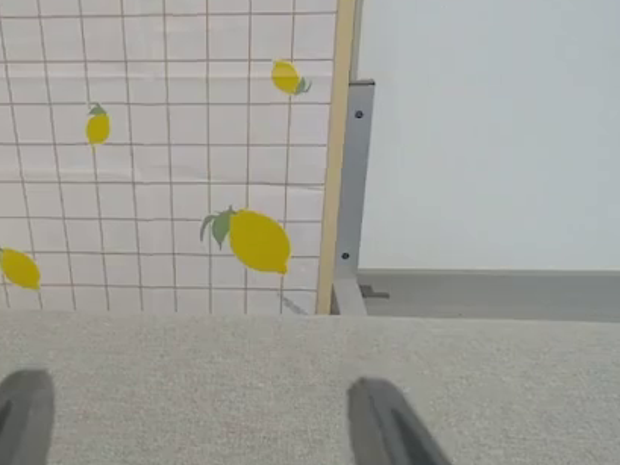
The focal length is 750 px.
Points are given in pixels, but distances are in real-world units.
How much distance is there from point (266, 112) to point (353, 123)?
18.1 centimetres

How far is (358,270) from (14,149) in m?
0.523

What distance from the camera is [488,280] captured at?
1169 mm

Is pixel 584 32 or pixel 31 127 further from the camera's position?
pixel 584 32

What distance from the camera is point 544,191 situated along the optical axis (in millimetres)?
1099

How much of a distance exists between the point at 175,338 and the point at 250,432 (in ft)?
0.321

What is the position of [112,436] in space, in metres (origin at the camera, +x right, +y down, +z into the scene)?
(-0.093, 0.097, 0.339)

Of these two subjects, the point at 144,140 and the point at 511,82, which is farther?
the point at 511,82

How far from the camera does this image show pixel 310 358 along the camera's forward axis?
1.386ft

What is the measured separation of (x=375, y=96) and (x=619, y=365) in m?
0.642

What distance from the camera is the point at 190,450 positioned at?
336mm

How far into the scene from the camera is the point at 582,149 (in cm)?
107.7

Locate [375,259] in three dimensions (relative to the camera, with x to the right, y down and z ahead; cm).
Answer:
(9.0, 4.2, 112.4)

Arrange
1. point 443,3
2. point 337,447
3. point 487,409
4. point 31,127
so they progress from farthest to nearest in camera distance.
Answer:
point 443,3, point 31,127, point 487,409, point 337,447

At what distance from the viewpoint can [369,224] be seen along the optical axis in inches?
43.35

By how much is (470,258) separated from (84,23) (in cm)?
62.7

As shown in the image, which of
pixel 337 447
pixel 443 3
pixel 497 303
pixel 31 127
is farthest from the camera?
pixel 497 303

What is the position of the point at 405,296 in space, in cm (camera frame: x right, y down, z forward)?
(13.2, 9.4, 110.9)

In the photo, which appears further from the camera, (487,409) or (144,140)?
(144,140)

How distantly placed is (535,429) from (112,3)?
632mm

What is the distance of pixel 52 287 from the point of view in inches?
36.62

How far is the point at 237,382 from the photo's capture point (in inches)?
15.39

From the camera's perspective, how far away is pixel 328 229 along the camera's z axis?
0.916 metres
